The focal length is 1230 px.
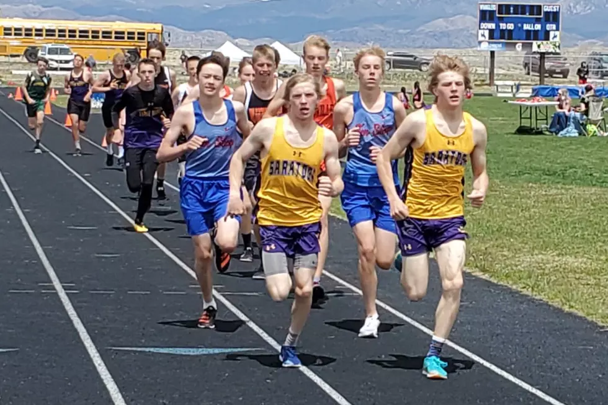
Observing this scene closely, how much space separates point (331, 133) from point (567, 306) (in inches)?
126

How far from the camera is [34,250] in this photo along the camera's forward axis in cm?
1211

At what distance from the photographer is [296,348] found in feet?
26.3

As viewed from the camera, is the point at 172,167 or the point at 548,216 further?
the point at 172,167

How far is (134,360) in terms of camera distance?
7695mm

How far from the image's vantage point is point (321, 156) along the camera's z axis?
298 inches

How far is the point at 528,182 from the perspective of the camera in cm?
1992

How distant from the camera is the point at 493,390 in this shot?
709 centimetres

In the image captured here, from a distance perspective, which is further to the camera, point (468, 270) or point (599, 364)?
point (468, 270)

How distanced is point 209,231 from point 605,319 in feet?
10.2

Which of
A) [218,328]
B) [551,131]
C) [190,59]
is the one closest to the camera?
[218,328]

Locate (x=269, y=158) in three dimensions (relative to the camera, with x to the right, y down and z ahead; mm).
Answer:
(-209, -268, 7500)

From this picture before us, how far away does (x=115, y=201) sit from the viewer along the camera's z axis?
16141 millimetres

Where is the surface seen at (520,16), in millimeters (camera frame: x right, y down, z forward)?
(11267, -9699, 64250)

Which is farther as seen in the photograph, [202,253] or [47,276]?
[47,276]

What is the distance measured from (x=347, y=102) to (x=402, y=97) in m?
21.7

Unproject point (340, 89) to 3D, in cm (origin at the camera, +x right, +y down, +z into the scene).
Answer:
(28, -87, 945)

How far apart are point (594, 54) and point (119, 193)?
200ft

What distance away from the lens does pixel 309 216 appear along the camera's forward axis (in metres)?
7.54

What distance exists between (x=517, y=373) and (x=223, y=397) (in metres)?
1.87

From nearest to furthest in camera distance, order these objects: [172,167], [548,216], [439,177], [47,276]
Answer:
[439,177], [47,276], [548,216], [172,167]

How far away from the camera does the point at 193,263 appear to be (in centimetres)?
1150

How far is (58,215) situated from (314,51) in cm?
659
